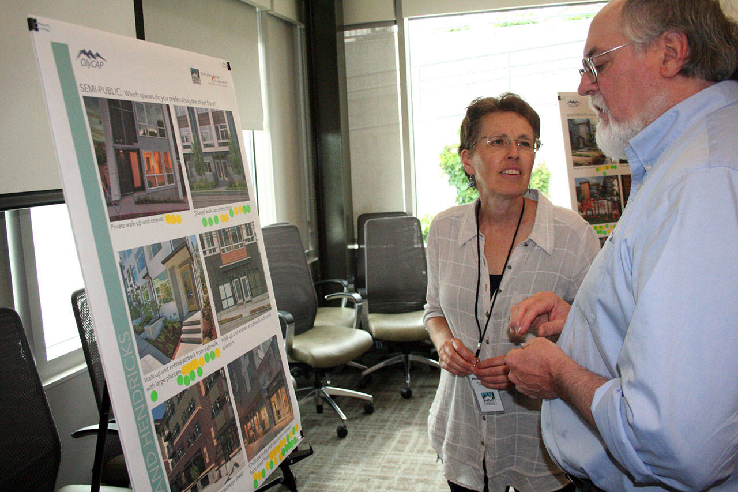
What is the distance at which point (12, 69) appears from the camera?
6.48 ft

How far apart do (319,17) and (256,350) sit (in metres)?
3.64

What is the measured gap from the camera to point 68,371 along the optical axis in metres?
2.39

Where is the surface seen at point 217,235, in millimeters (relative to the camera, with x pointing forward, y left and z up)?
(1641, 457, 31)

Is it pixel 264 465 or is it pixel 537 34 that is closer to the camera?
pixel 264 465

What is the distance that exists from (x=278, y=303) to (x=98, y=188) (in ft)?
7.57

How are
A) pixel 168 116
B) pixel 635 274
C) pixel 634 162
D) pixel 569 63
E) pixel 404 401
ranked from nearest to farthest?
pixel 635 274 < pixel 634 162 < pixel 168 116 < pixel 404 401 < pixel 569 63

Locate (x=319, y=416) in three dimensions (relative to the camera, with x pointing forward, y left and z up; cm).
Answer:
(363, 33, -113)

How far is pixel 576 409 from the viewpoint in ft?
3.31

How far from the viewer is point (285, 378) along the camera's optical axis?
1.92 metres

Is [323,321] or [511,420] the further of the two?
[323,321]

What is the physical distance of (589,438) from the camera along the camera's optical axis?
3.48 ft

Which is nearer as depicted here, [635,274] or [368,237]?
[635,274]

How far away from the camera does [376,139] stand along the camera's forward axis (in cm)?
479

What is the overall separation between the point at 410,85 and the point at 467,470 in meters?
3.83

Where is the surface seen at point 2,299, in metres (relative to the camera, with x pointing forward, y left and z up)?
(2.20, 1.48, -0.21)

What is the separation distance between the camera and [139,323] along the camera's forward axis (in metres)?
1.32

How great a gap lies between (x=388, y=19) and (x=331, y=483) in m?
3.70

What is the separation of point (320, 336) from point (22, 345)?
195cm

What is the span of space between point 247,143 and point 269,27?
948 millimetres

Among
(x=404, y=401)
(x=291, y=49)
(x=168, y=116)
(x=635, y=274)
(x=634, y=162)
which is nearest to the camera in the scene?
(x=635, y=274)

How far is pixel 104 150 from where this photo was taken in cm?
129

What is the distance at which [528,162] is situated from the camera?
1.78m
